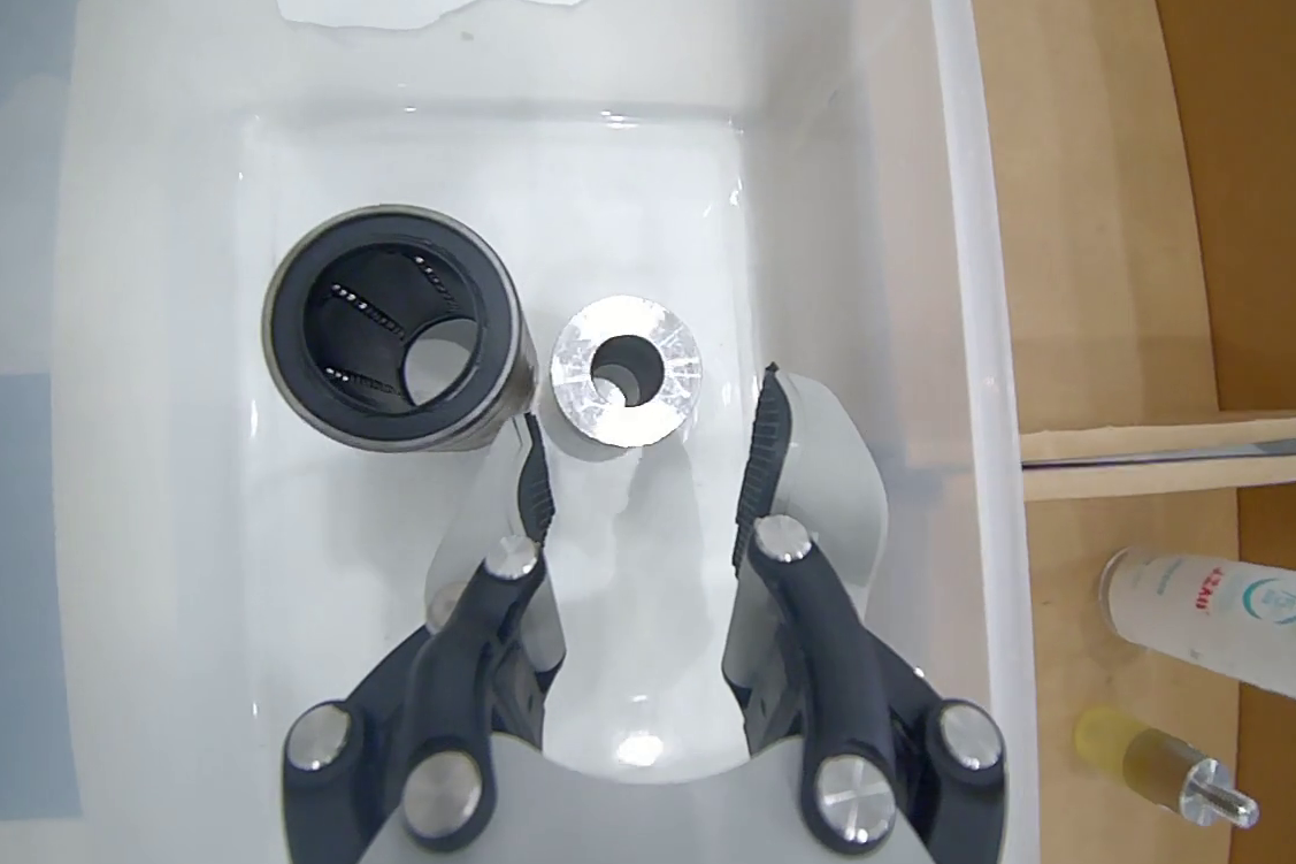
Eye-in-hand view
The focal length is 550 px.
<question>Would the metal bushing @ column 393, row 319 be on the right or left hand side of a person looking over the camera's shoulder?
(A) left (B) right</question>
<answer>(A) left</answer>
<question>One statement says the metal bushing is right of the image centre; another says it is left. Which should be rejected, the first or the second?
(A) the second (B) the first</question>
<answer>(B) the first</answer>
